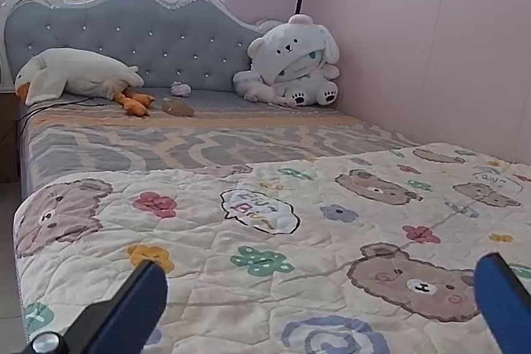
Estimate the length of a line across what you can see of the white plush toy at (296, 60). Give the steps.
Actual span ≈ 57.5 cm
Edge pixels: (249, 57), (336, 64)
Span in pixels = √((336 − 249)² + (64 − 57)²) = 87 px
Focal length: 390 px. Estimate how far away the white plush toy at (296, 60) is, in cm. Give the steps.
Distance = focal length × actual span / span in pixels = 390 × 57.5 / 87 = 257.8 cm
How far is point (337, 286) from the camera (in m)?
0.528
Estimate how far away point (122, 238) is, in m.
0.494
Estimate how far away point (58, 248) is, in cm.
44.2
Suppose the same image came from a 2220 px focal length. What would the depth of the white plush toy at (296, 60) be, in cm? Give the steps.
Distance = focal length × actual span / span in pixels = 2220 × 57.5 / 87 = 1467.2 cm
